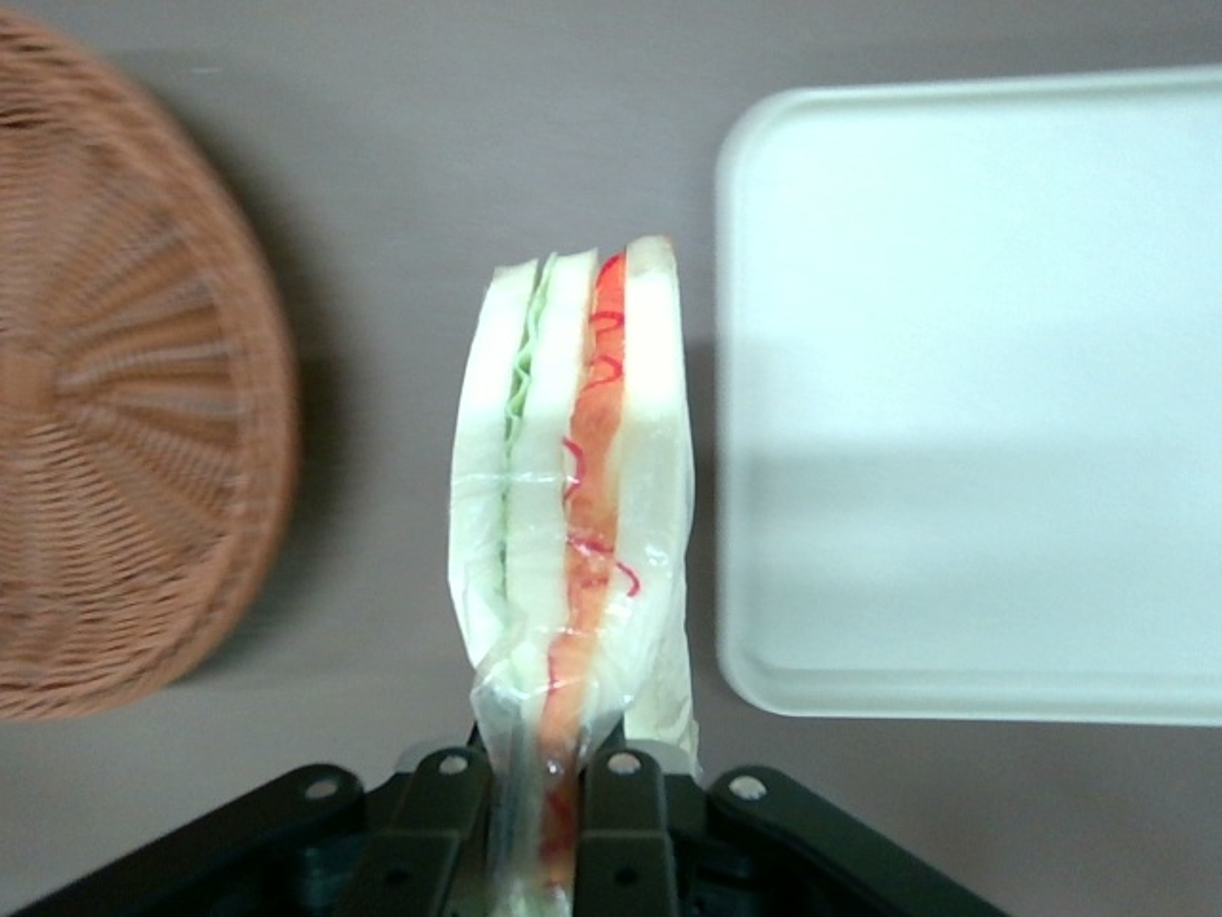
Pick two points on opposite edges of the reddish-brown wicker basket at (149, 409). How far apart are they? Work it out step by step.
Actual size ≈ 23.4 cm
Edges: (147, 98), (147, 692)
Size in the image = 692 - 98 = 594 px
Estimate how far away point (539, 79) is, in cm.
30.2
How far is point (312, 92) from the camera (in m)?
0.31
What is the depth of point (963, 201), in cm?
29.6
